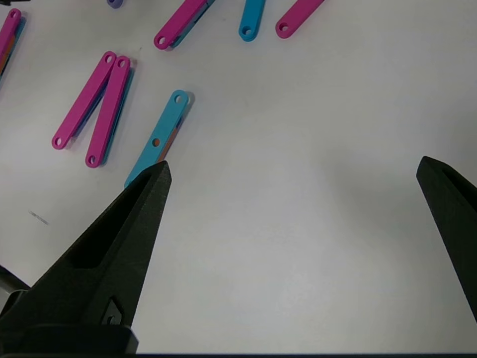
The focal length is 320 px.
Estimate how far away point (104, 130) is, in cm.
35.2
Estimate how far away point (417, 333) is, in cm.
24.8
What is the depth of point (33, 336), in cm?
6.5
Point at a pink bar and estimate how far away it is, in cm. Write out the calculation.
Position in the image: (93, 87)
Edge pixels: (55, 149), (114, 53)
Apparent size = √((114 - 55)² + (149 - 53)²) = 113 px
True size ≈ 12.8 cm
Distance from the camera = focal length × true size / apparent size = 320 × 12.8 / 113 = 36.2 cm
